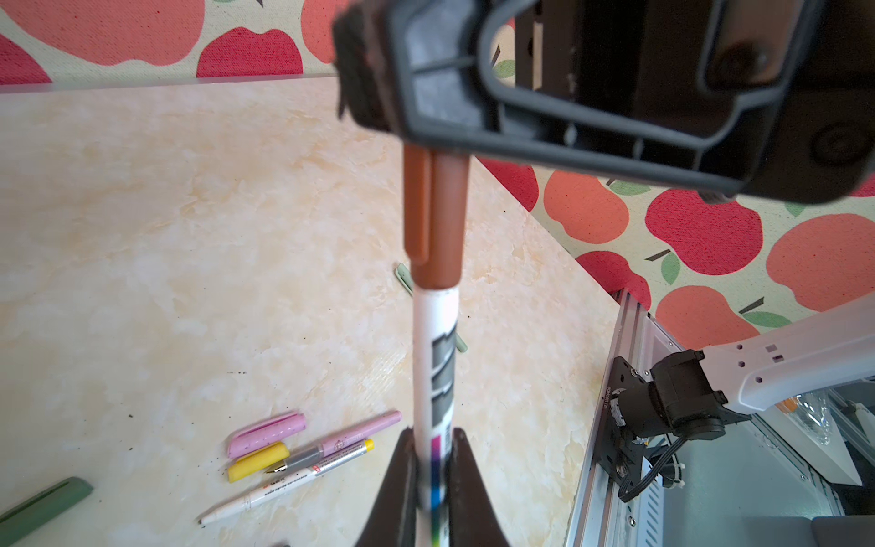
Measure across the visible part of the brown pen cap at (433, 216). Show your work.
Physical size ≈ 1.2 cm
Edges: (404, 215), (464, 219)
Apparent size = sqrt((464 - 404)^2 + (219 - 215)^2) = 60 px
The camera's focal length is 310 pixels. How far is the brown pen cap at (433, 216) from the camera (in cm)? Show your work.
Distance from the camera = focal length * physical size / apparent size = 310 * 1.2 / 60 = 6.2 cm
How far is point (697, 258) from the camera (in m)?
0.595
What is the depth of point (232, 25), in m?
0.452
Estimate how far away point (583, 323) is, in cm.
55.1
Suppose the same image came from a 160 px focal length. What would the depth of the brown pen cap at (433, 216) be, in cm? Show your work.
Distance from the camera = focal length * physical size / apparent size = 160 * 1.2 / 60 = 3.2 cm
